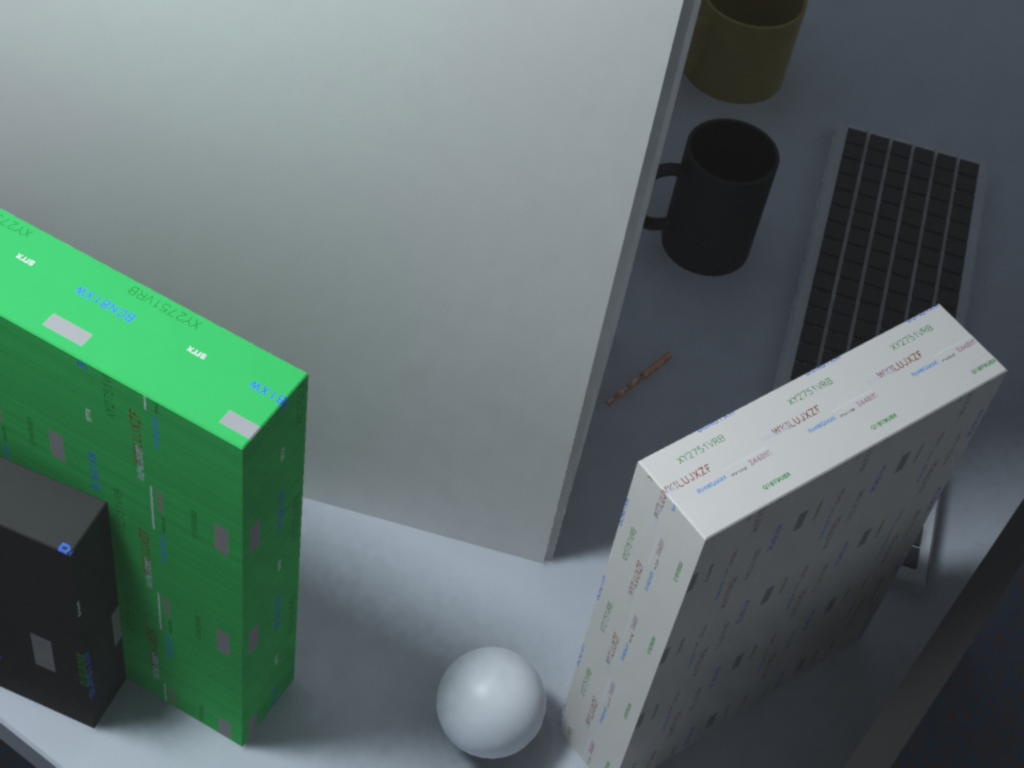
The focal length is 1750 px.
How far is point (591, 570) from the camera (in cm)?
117.1
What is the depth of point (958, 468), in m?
1.263
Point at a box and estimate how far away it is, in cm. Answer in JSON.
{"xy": [770, 539], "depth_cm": 90.6}
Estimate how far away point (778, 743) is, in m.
1.107
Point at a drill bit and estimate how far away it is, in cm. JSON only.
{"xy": [642, 376], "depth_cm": 127.4}
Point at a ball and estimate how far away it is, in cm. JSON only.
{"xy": [491, 702], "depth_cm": 103.0}
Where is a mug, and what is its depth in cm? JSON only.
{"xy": [713, 206], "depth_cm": 129.4}
